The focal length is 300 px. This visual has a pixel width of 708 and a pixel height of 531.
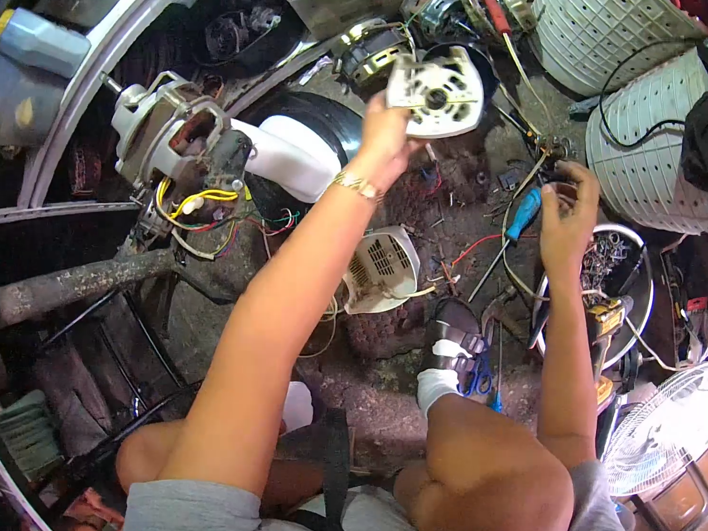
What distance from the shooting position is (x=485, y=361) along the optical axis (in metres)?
0.545

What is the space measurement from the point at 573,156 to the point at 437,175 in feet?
0.844

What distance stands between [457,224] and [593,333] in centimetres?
31.4

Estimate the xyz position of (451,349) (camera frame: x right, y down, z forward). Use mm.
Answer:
(176, 154, 504)

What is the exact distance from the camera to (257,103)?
0.586 metres

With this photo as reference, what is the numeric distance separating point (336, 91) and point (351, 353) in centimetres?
55.0

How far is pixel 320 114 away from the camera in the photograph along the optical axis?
0.509m

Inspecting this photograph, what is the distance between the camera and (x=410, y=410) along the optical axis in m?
0.612

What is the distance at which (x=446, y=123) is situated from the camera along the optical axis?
315mm

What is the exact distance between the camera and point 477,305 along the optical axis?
1.698ft

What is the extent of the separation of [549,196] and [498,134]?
0.897 feet

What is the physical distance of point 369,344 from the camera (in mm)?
598

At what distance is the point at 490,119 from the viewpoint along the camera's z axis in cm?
47.2

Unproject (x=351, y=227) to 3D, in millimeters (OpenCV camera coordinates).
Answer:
(-3, -38, 294)

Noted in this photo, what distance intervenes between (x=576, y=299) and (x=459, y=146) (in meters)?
0.362

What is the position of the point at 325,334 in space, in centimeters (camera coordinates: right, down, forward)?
(-6.0, 14.3, 60.5)

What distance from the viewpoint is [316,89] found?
537mm
